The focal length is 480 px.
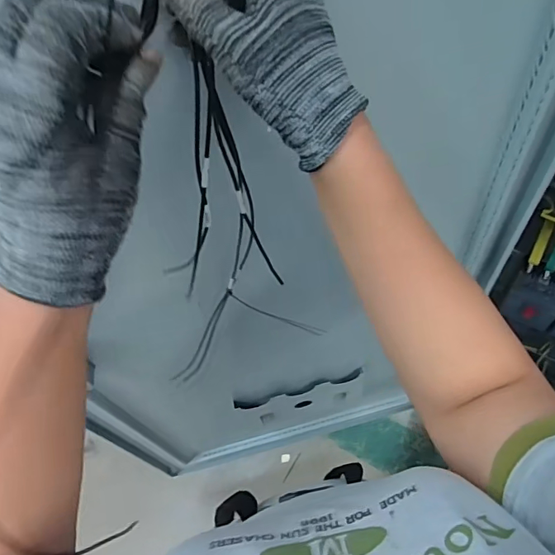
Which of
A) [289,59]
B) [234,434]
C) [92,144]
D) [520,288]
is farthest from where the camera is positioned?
[234,434]

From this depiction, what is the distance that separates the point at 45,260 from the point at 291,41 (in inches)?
6.44

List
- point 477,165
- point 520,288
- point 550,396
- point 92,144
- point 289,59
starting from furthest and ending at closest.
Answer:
point 520,288 > point 477,165 > point 550,396 > point 289,59 > point 92,144

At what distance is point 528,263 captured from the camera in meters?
0.917

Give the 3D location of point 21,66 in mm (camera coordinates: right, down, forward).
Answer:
(-99, -83, 203)

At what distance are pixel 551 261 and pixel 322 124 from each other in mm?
826

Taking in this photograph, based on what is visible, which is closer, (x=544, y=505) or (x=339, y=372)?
(x=544, y=505)

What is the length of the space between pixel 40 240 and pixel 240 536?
0.196 m

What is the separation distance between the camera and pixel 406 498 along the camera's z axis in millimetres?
270

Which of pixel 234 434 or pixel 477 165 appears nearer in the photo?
pixel 477 165

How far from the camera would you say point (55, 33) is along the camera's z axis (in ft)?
0.659

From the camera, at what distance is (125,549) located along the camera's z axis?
4.235 feet

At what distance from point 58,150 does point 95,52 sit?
0.147 ft

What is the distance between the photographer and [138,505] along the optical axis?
1.305m

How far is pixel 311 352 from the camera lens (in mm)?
923

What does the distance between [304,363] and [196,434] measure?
27.5cm

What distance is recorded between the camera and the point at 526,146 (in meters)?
0.480

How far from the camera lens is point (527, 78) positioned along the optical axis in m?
0.422

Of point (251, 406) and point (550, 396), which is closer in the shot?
point (550, 396)

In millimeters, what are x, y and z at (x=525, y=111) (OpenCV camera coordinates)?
(240, -159, 445)

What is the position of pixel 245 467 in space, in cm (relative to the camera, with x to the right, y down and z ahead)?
(-8.3, 55.4, 141.1)

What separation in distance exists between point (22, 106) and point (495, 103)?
423mm

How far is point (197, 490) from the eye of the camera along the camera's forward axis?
133.5 centimetres
